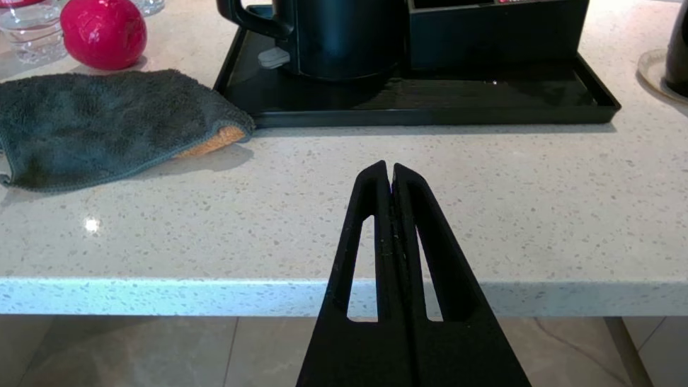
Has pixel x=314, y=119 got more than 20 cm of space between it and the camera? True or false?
true
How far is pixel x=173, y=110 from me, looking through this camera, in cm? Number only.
38.9
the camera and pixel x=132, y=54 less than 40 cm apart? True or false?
false
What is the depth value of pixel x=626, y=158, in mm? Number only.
371
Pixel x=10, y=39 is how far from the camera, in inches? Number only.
19.7
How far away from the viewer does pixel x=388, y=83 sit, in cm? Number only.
46.5
